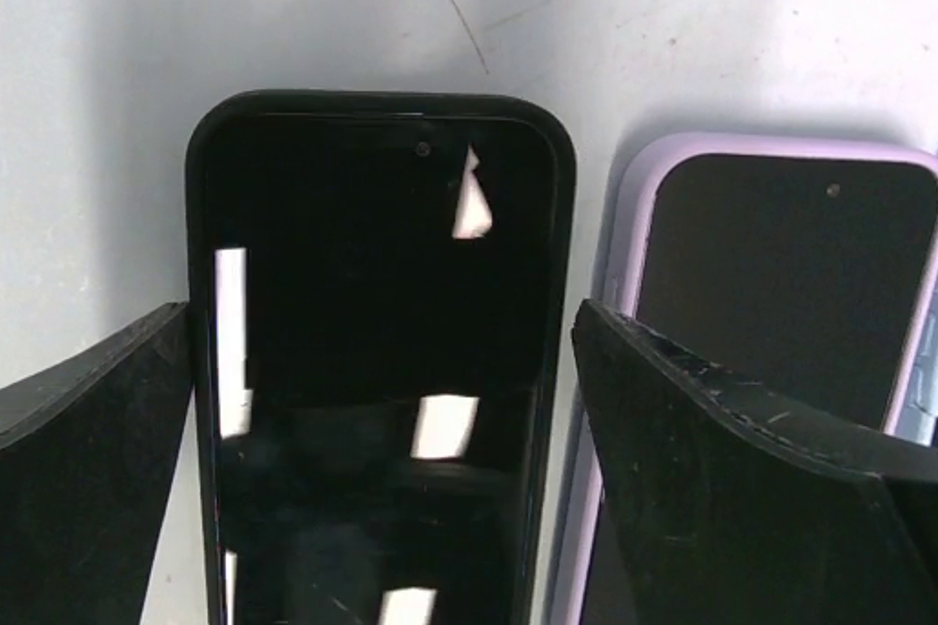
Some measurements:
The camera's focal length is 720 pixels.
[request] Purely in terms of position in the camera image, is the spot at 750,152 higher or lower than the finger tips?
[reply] higher
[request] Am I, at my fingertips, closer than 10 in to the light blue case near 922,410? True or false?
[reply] true
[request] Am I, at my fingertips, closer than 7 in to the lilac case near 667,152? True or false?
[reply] true
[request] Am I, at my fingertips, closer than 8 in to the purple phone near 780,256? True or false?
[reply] true
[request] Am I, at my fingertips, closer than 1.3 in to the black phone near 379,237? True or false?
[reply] true
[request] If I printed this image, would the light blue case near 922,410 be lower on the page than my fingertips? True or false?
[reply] true
